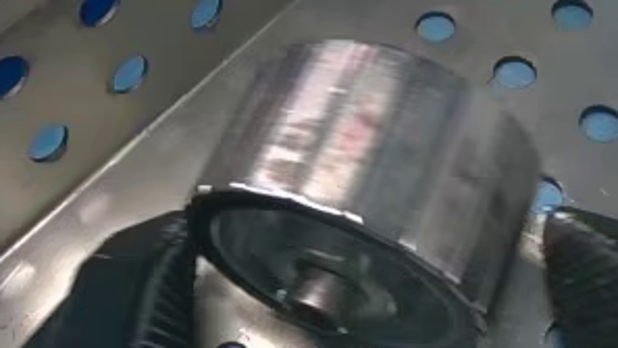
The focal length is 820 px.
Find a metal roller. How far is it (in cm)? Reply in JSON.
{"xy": [363, 196], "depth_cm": 8.4}
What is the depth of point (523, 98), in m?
0.126
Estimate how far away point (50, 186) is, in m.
0.118
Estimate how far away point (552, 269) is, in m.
0.102
